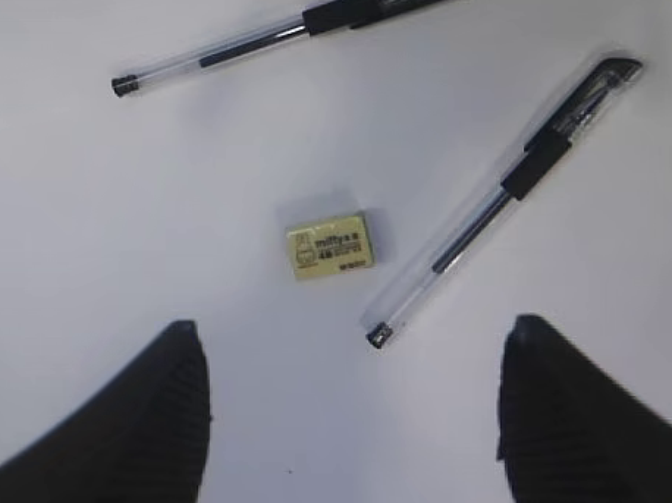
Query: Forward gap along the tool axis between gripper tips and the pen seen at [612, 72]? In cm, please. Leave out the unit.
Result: 16.5
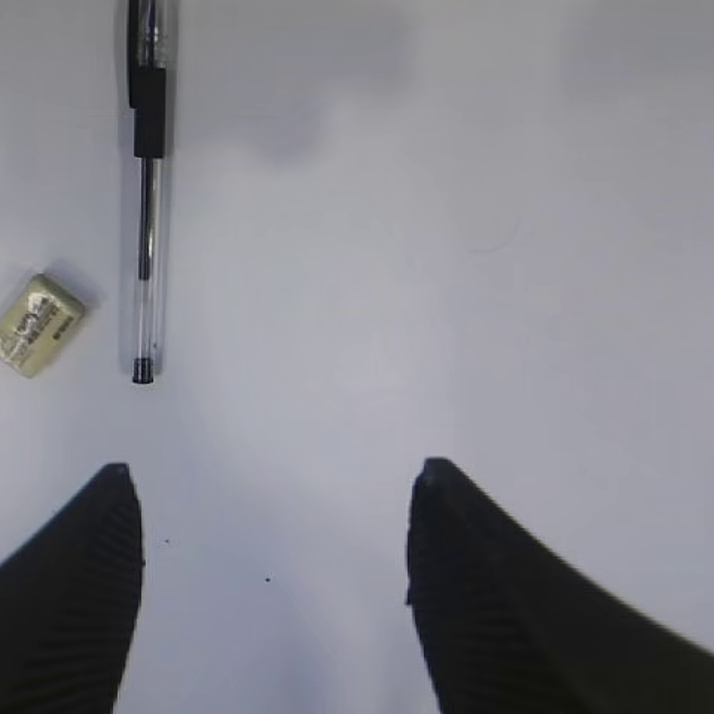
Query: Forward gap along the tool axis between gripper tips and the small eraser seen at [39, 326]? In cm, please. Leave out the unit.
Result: 14.2
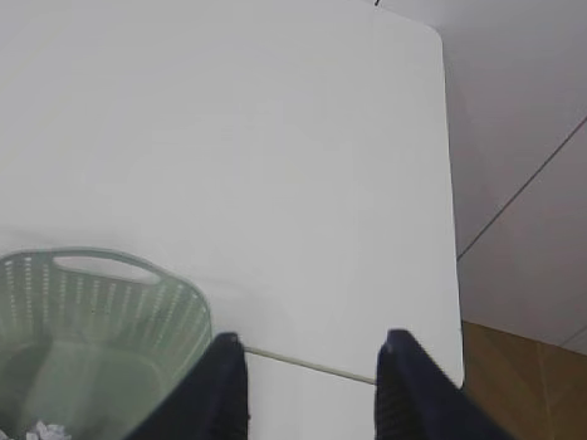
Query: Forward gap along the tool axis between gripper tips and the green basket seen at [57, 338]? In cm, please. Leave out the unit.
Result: 28.2
